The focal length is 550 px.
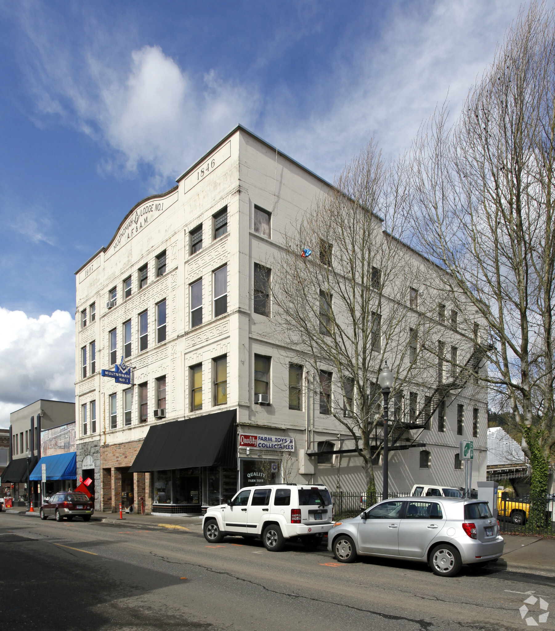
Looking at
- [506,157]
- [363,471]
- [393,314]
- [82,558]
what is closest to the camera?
[82,558]

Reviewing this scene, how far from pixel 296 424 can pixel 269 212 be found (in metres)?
9.52

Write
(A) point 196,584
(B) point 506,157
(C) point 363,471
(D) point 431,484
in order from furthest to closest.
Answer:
1. (D) point 431,484
2. (C) point 363,471
3. (B) point 506,157
4. (A) point 196,584

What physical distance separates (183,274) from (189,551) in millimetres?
15362

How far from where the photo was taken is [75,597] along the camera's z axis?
8594 mm

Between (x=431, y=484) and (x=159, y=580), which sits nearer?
(x=159, y=580)

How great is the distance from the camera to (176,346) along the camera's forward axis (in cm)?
2658

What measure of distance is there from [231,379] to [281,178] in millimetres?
9665

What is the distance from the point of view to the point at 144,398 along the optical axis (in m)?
29.7

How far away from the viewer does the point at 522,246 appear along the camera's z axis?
1650cm

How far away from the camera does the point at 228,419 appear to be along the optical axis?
856 inches

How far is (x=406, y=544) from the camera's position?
10984 mm

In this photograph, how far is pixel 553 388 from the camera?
16469mm

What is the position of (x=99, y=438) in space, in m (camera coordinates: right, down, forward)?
(-11.10, 7.65, 34.34)

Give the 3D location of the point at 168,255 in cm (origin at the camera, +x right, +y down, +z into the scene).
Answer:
(-558, -309, 2833)

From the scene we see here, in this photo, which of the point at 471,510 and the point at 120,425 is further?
the point at 120,425

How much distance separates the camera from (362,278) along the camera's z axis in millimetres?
19172

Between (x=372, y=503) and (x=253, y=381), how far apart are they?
692cm

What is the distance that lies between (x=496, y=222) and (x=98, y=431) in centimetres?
2750

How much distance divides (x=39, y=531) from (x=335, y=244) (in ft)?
50.3

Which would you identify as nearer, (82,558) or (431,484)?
(82,558)

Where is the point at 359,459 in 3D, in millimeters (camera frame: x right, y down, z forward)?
(3942, 6926, 26578)

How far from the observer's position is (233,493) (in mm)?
23141
